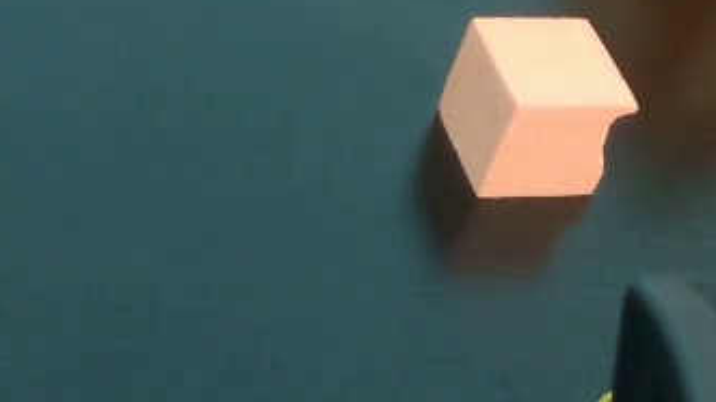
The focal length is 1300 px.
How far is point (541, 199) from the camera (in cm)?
38.2
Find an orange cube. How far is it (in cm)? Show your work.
Position in the image: (535, 104)
Edge pixels: (440, 109), (637, 109)
Span in pixels = 637 − 440 = 197 px
True span ≈ 5.9 cm
Depth = focal length × true span ÷ span in pixels = 1300 × 5.9 ÷ 197 = 38.9 cm
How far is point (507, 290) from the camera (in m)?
0.353
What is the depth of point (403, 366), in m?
0.327
